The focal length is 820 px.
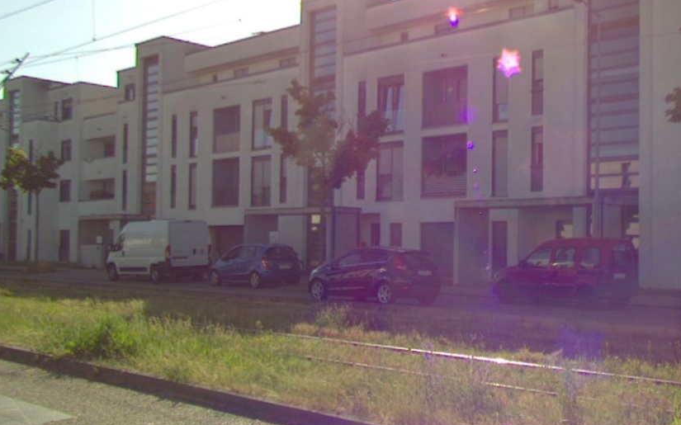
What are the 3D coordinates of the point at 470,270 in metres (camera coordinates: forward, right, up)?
(28.80, 4.65, -1.98)

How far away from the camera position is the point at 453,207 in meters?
32.8

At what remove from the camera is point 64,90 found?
62.7m

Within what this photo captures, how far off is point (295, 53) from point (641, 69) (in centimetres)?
2161

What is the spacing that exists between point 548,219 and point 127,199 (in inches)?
1179

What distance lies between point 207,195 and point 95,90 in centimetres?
1990

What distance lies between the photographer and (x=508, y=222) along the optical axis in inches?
1209

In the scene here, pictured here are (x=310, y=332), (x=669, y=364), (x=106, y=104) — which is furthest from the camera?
(x=106, y=104)

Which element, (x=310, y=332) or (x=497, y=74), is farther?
(x=497, y=74)

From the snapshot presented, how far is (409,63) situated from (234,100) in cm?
1279

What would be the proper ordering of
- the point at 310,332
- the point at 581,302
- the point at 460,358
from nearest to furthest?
the point at 460,358 → the point at 310,332 → the point at 581,302

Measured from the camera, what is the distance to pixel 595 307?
63.3 feet

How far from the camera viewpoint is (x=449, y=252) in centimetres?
3305

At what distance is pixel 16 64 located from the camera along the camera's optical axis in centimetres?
2895

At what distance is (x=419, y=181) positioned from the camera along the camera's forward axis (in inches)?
1350

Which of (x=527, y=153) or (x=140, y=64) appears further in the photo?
(x=140, y=64)

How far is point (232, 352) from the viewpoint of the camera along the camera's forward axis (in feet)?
30.7

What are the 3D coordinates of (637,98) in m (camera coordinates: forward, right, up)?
(26.94, 10.13, 3.79)

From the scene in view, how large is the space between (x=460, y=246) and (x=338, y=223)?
691 cm

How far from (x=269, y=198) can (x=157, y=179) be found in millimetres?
10727

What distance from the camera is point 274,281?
29.5m

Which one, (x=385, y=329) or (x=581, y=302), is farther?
(x=581, y=302)

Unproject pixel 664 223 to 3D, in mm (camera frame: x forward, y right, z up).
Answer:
(25832, 10617, -347)
